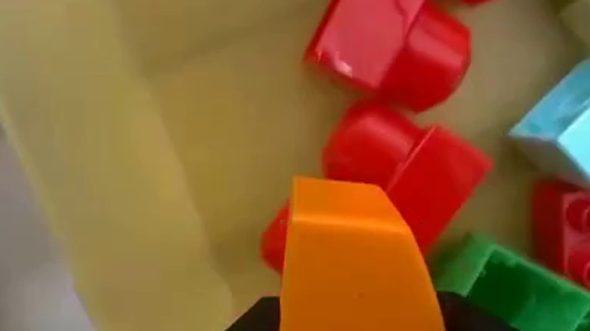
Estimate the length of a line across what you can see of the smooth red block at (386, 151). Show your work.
Real span ≈ 4.0 cm
Endpoints: (343, 118), (460, 208)
Span in pixels = √((460 - 343)² + (208 - 118)²) = 148 px
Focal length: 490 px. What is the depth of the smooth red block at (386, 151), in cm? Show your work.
Distance = focal length × real span / span in pixels = 490 × 4.0 / 148 = 13.2 cm
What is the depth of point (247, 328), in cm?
8.7
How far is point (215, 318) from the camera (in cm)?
17.2
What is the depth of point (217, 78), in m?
0.153
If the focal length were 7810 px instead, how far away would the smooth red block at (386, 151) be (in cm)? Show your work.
Distance = focal length × real span / span in pixels = 7810 × 4.0 / 148 = 211.1 cm
